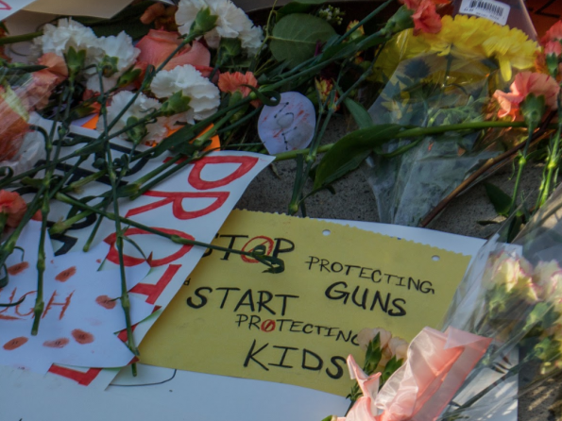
Need to know how long the yellow poster board sign at [299, 300] is before moving on. No need to be exact. Don't use digits.
Eleven inches
Looking at the orange carnation at [523, 91], how wide is it? No need to be exact. Don't use digits.
Two inches
Quick one: the bouquet of flowers at [453, 368] or the white carnation at [189, 89], which is farther out from the camera?
The white carnation
how far away is the orange carnation at [523, 91] from the camera in this shot
No need to be exact. Don't use digits.
Thirty-four inches
the white carnation at [189, 89] broader than 1.5 inches
Yep
how far away is the yellow poster board sign at [299, 300] from the camera in this shot
No need to be exact. Don't use digits.
Thirty-two inches
